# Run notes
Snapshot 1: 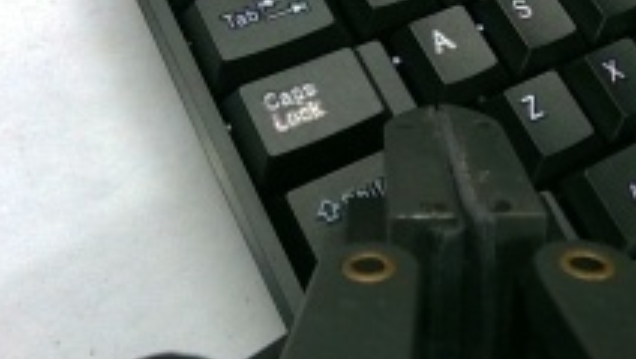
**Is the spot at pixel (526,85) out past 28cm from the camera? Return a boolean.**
False

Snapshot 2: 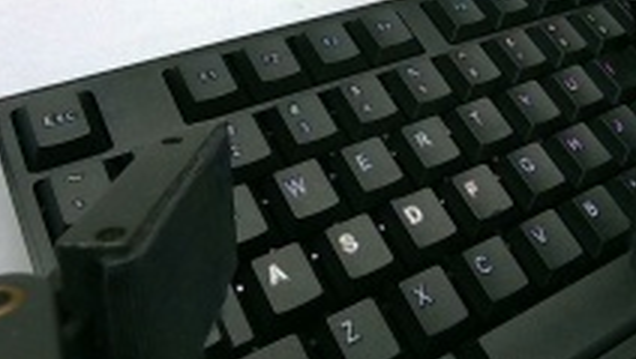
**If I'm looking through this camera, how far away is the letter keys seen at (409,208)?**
Roughly 16.4cm from the viewpoint.

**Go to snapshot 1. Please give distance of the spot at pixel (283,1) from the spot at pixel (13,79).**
I'd say 5.6cm.

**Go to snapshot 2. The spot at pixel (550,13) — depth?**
It's about 21.5cm away.

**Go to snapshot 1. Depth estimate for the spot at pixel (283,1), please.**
Roughly 11.6cm.

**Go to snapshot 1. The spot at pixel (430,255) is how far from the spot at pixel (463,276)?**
The distance is about 0.5cm.

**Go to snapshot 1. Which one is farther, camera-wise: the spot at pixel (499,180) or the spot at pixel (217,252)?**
The spot at pixel (217,252) is the more distant one.

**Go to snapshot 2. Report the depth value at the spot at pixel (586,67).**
About 20.1cm from the camera.

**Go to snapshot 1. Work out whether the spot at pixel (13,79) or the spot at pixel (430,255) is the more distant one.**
The spot at pixel (13,79) is the more distant one.

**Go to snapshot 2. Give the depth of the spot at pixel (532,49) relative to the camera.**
Maybe 19.8cm.

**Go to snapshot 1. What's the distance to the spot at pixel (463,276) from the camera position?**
The depth is 7.4cm.

